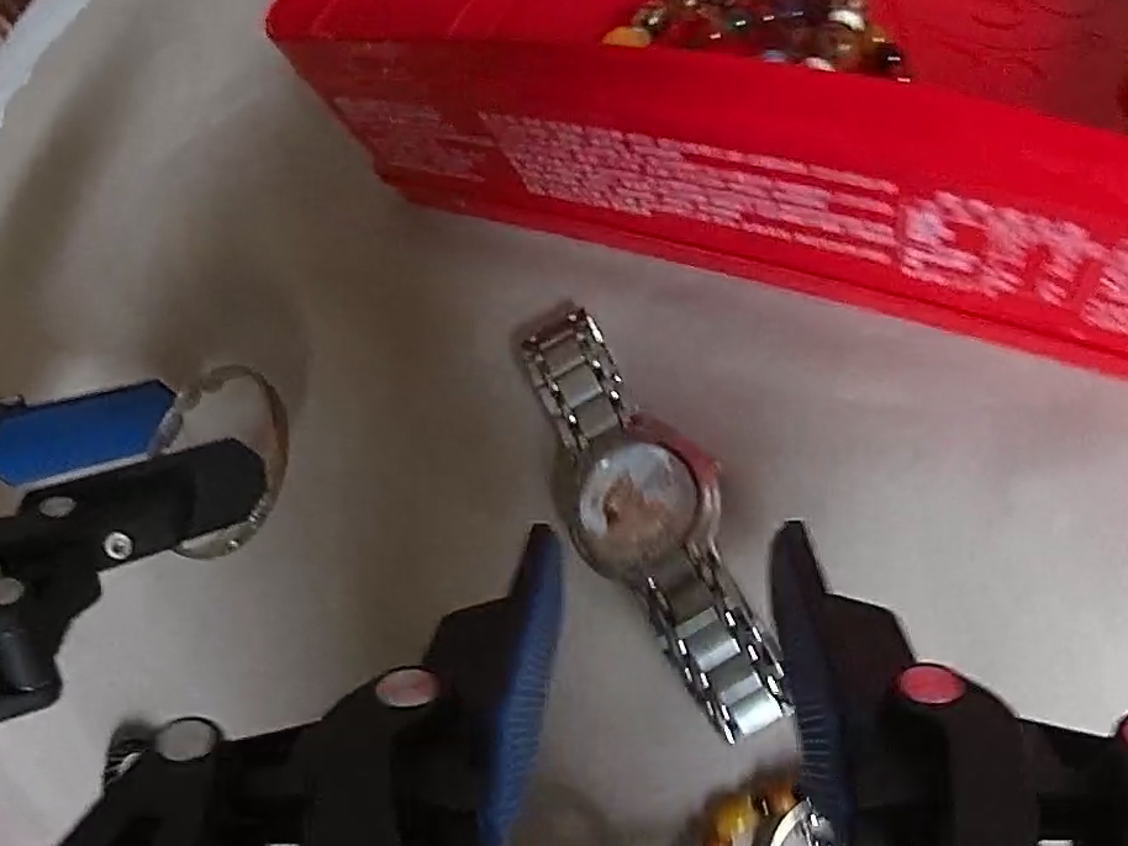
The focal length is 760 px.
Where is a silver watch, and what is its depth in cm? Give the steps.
Location: (634, 491)
Edge pixels: (595, 569), (718, 475)
Apparent size = sqrt((718 - 595)^2 + (569 - 475)^2) = 155 px
Physical size: about 3.0 cm
Depth = focal length * physical size / apparent size = 760 * 3.0 / 155 = 14.7 cm
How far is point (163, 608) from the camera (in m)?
0.167
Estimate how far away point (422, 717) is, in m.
0.072
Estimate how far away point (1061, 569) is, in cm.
12.5
